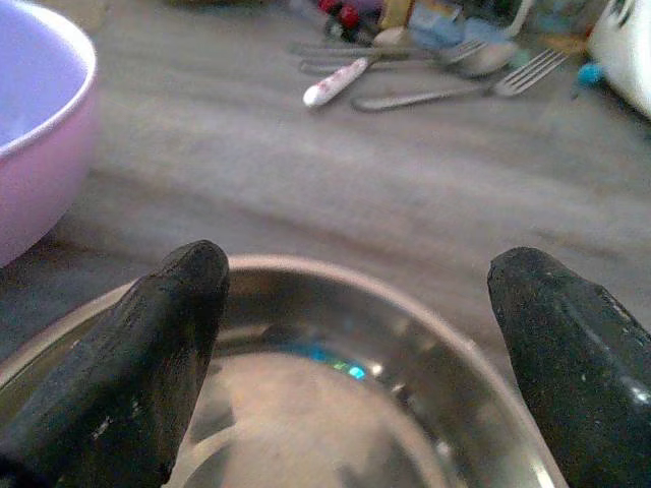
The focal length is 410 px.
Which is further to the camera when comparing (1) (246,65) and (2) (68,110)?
(1) (246,65)

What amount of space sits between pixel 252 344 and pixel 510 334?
80 mm

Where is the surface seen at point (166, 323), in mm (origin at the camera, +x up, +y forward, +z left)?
(-14, 65, 25)

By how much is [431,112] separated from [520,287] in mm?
212

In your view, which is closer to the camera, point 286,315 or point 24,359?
point 24,359

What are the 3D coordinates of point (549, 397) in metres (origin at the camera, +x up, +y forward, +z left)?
(-0.028, 0.074, -0.040)

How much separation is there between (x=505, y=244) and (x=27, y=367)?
18.4cm

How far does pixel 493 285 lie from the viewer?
3.97 inches

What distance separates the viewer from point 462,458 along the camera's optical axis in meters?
0.12

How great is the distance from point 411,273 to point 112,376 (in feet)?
0.43

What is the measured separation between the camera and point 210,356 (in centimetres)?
9.1

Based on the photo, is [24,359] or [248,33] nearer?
[24,359]

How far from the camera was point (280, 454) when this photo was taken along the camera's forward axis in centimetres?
11.7

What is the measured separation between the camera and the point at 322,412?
0.13 m

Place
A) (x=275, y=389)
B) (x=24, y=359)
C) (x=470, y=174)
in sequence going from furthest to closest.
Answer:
(x=470, y=174) → (x=275, y=389) → (x=24, y=359)

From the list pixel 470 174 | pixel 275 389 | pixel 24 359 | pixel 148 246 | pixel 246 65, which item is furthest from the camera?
pixel 246 65

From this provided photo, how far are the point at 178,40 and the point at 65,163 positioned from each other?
0.683 ft

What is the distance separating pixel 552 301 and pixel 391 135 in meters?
0.19

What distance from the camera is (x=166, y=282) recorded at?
73mm

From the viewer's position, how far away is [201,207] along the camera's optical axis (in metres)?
0.18

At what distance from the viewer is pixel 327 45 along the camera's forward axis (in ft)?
1.05

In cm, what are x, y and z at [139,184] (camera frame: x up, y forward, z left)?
(2.3, 18.0, 8.1)

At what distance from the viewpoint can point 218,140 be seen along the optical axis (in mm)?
212
